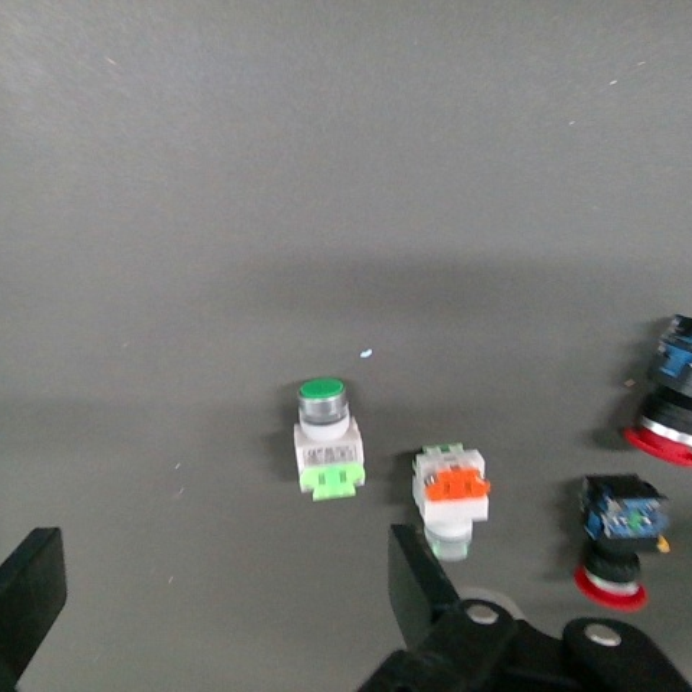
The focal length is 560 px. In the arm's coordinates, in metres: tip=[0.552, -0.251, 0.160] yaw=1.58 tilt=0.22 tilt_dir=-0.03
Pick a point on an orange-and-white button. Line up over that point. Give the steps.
Orange-and-white button: at (449, 492)
Where the gripper would land: (247, 374)
Error right in the picture ≈ 0.112 m
Error up in the picture ≈ -0.063 m
Picture right, in the arm's axes = (cos(yaw), sin(yaw)) = (cos(1.58), sin(1.58)) = (-0.009, 1.000)
Picture up, in the arm's axes = (-sin(yaw), cos(yaw)) = (-1.000, -0.009)
Move = error right × picture right + error up × picture up = 0.112 × (-0.009, 1.000) + (-0.063) × (-1.000, -0.009) = (0.062, 0.113) m
Target = tip + move = (0.552, -0.251) + (0.062, 0.113) = (0.614, -0.138) m
Distance to move = √(0.062² + 0.113²) = 0.129 m
Lined up to begin with (within 0.02 m)? 0.129 ≥ 0.02, so no
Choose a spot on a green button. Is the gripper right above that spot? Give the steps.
Green button: at (327, 437)
Where the gripper would land: (247, 374)
Error right in the picture ≈ 0.044 m
Error up in the picture ≈ -0.027 m
Picture right, in the arm's axes = (cos(yaw), sin(yaw)) = (cos(1.58), sin(1.58)) = (-0.009, 1.000)
Picture up, in the arm's axes = (-sin(yaw), cos(yaw)) = (-1.000, -0.009)
Move = error right × picture right + error up × picture up = 0.044 × (-0.009, 1.000) + (-0.027) × (-1.000, -0.009) = (0.027, 0.044) m
Target = tip + move = (0.552, -0.251) + (0.027, 0.044) = (0.579, -0.207) m
Distance to move = √(0.027² + 0.044²) = 0.052 m
Lined up (within 0.02 m)? 0.052 ≥ 0.02, so no
